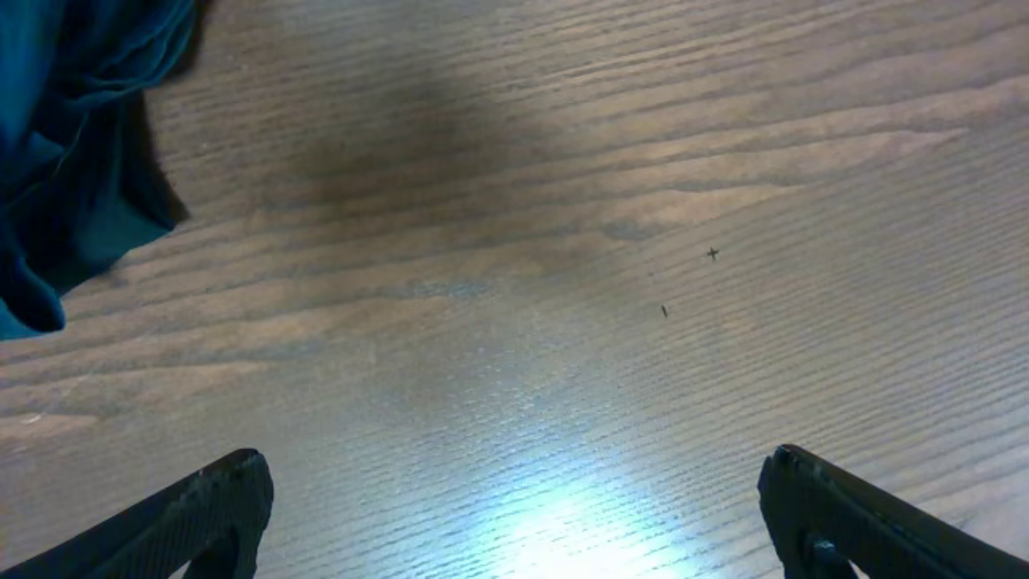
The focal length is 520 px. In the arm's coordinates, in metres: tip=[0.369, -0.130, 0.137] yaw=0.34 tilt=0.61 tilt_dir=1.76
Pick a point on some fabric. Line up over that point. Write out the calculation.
Fabric: at (87, 49)
Spot straight below the gripper: (482, 411)
Gap right in the picture ≈ -0.141 m
Gap up in the picture ≈ 0.127 m
Picture right, in the arm's axes = (cos(yaw), sin(yaw)) = (cos(0.34), sin(0.34)) = (0.943, 0.333)
Picture up, in the arm's axes = (-sin(yaw), cos(yaw)) = (-0.333, 0.943)
Move = gap right × picture right + gap up × picture up = -0.141 × (0.943, 0.333) + 0.127 × (-0.333, 0.943) = (-0.175, 0.073) m
New position = tip + move = (0.369, -0.130) + (-0.175, 0.073) = (0.194, -0.057) m
Distance to move = √((-0.175)² + 0.073²) = 0.190 m
Already lined up (within 0.02 m)? 0.190 ≥ 0.02, so no
